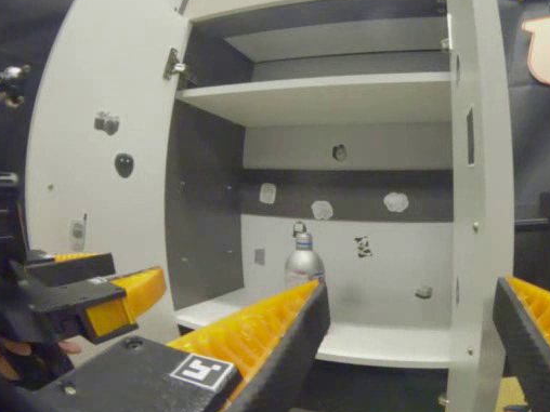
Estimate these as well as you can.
How far apart, point to point, are the point at [208, 40] and the point at [144, 66] in centimetres? Number only. 19.5
Tell me the distance from the viewpoint to the point at [266, 333]. Give it in centimetres. Number only. 12.3
Range to the point at [351, 283] in centimetres? Number only. 71.7
What is the depth value of the point at [208, 40] in centimetres? Number only. 61.1
